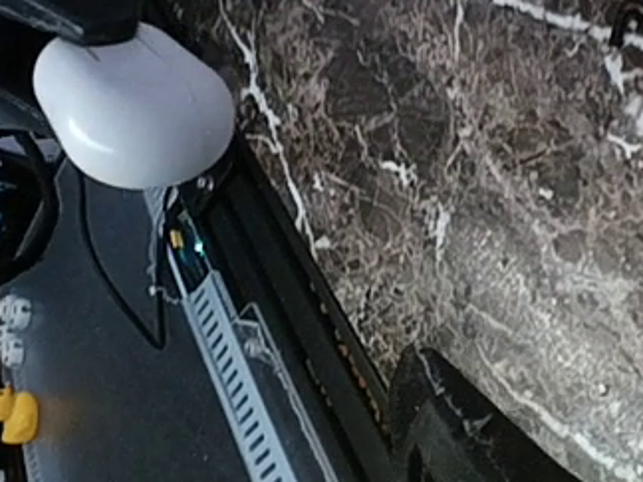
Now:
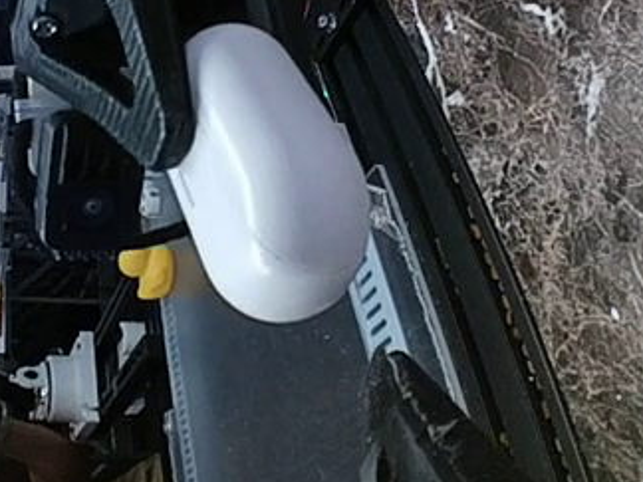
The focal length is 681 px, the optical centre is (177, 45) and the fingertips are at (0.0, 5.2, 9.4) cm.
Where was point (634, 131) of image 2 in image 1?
[475, 252]
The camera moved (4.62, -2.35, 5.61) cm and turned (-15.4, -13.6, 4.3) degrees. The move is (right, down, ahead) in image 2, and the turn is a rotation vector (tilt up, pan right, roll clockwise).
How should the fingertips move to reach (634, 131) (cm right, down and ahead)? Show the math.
Same point in image 1: (475, 252)
Lens distortion: too large to triangulate
Estimated depth: about 22.3 cm
Right of the camera: about 17.8 cm
Down from the camera: about 3.4 cm
From the fingertips = (right, down, depth) - fingertips = (17.8, 3.4, 22.3) - (0.0, 5.2, 9.4) = (17.8, -1.8, 12.9) cm
Is that point where the fingertips would close? no
